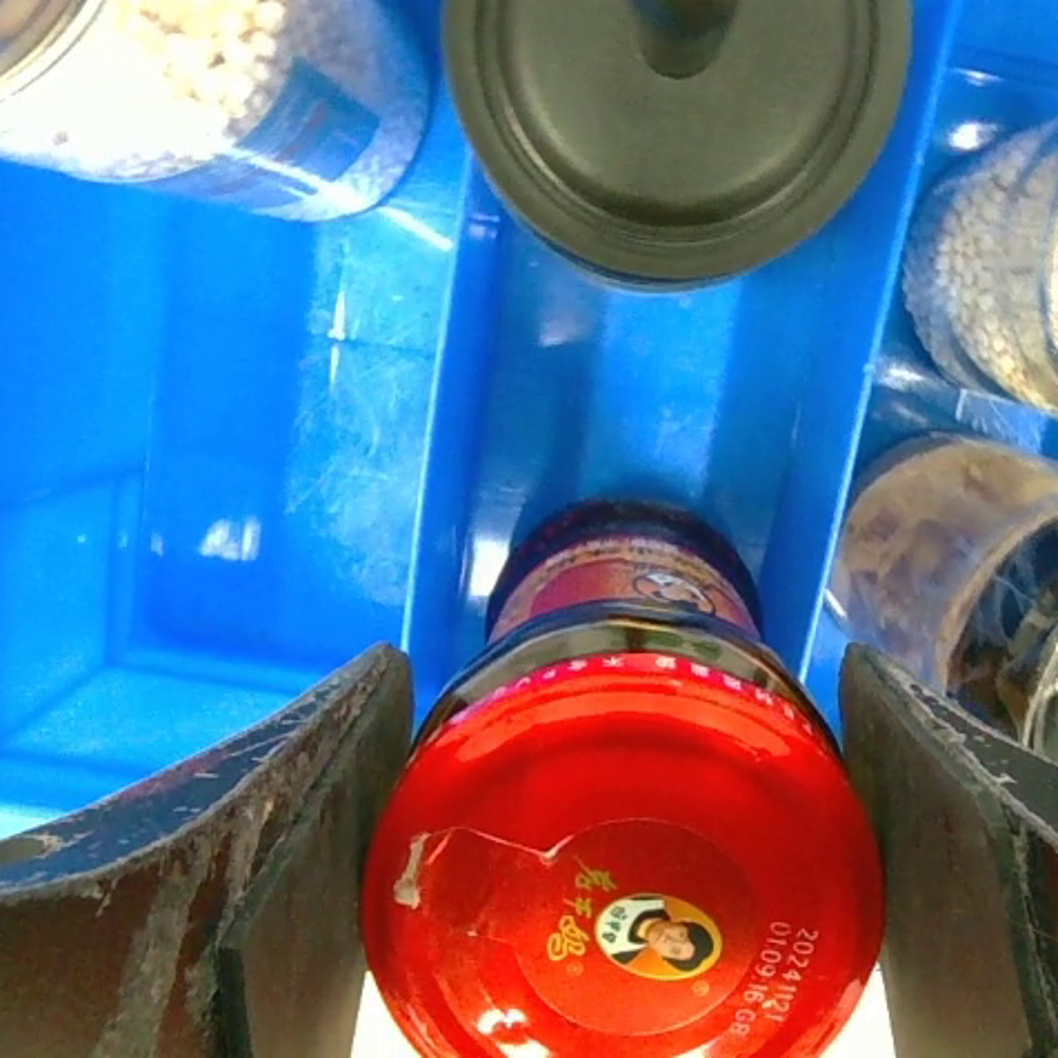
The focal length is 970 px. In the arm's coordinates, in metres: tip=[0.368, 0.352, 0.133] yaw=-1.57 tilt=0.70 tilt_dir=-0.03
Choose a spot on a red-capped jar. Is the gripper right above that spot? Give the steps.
Red-capped jar: at (625, 881)
Going straight down, the gripper lands at: (630, 663)
Offset right in the picture ≈ -0.001 m
Offset up in the picture ≈ -0.005 m
Picture right, in the arm's axes = (cos(yaw), sin(yaw)) = (cos(-1.57), sin(-1.57)) = (0.001, -1.000)
Picture up, in the arm's axes = (-sin(yaw), cos(yaw)) = (1.000, 0.001)
Move = offset right × picture right + offset up × picture up = -0.001 × (0.001, -1.000) + (-0.005) × (1.000, 0.001) = (-0.005, 0.001) m
New position = tip + move = (0.368, 0.352) + (-0.005, 0.001) = (0.363, 0.353) m
Length of the move = √((-0.005)² + 0.001²) = 0.005 m
Lined up (within 0.02 m)? 0.005 < 0.02, so yes
